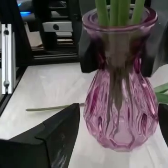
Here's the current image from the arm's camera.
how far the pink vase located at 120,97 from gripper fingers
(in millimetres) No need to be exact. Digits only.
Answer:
23
